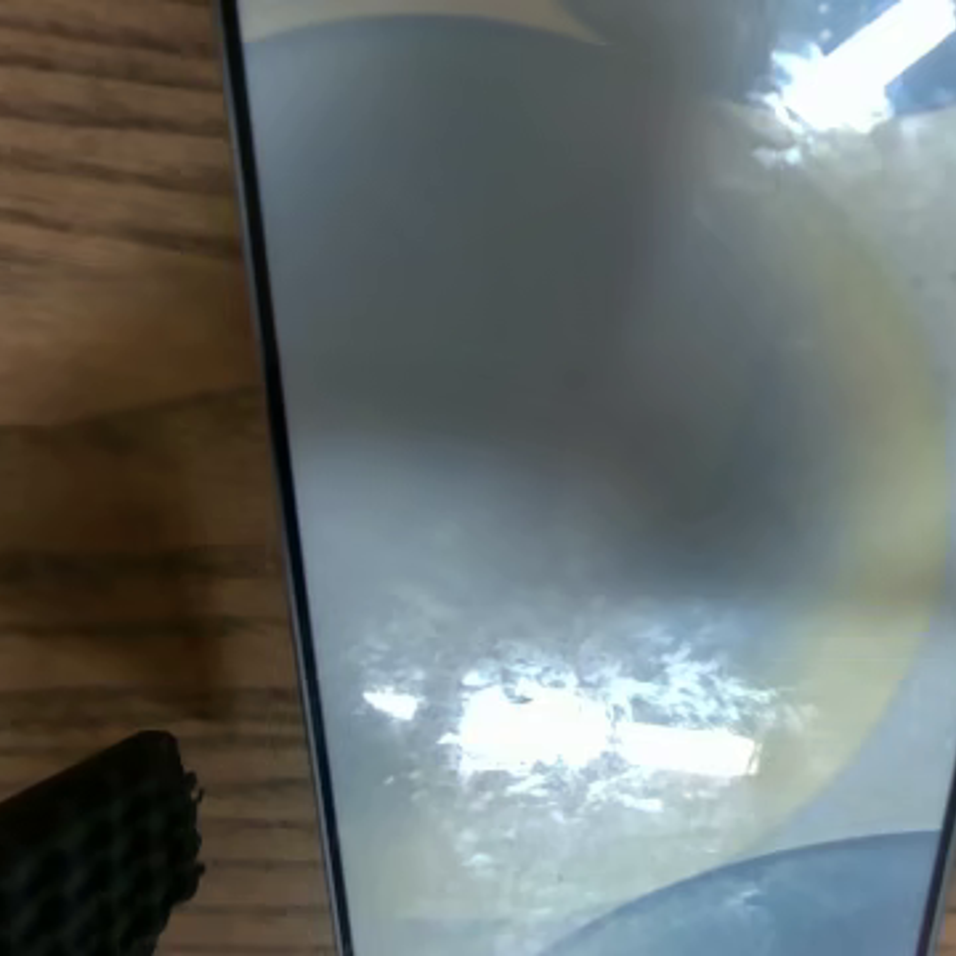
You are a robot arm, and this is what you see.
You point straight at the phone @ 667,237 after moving 0.6 centimeters right and 5.8 centimeters up.
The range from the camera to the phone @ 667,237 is 7.6 centimeters.
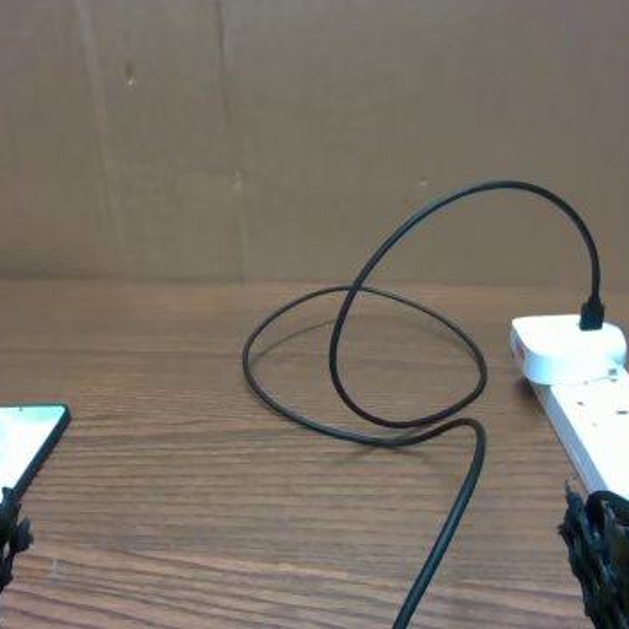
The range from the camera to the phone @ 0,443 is 39.2 centimeters.
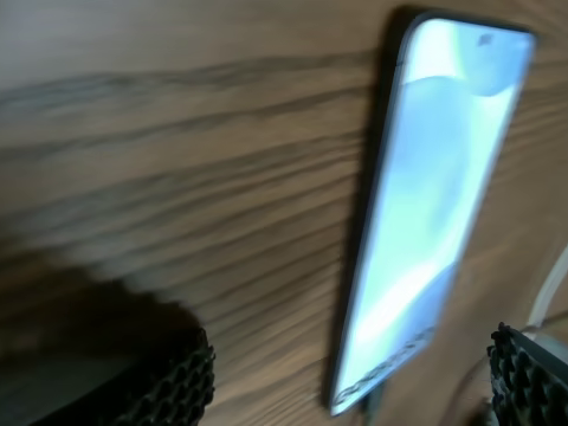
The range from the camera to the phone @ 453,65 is 10.7 centimeters.
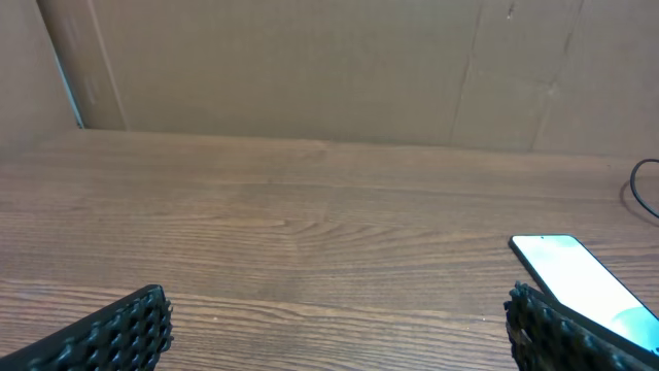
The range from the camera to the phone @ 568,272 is 32.9 centimeters.
